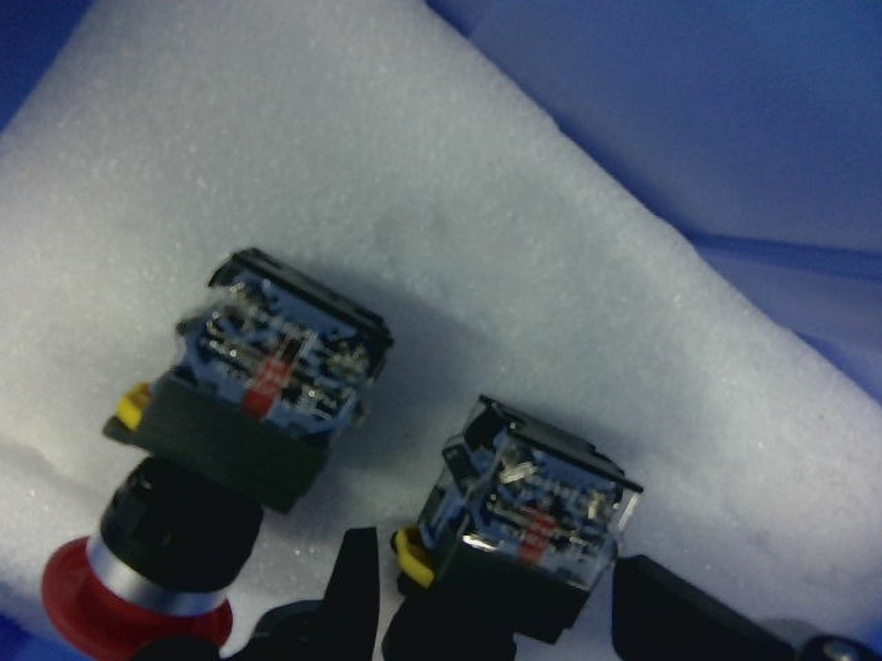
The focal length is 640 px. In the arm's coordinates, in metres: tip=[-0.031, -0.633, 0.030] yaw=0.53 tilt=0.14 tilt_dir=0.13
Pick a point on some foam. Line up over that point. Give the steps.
Foam: at (338, 137)
Spot straight below the gripper: (494, 561)
Gap right in the image ≈ -0.033 m
Gap up in the image ≈ 0.103 m
Image right, in the arm's axes = (cos(yaw), sin(yaw)) = (cos(0.53), sin(0.53)) = (0.863, 0.506)
Image up, in the arm's axes = (-sin(yaw), cos(yaw)) = (-0.506, 0.863)
Move = gap right × image right + gap up × image up = -0.033 × (0.863, 0.506) + 0.103 × (-0.506, 0.863) = (-0.081, 0.072) m
Target = tip + move = (-0.031, -0.633) + (-0.081, 0.072) = (-0.112, -0.561) m
Length of the move = √((-0.081)² + 0.072²) = 0.108 m
Lined up to begin with (within 0.02 m)? 0.108 ≥ 0.02, so no
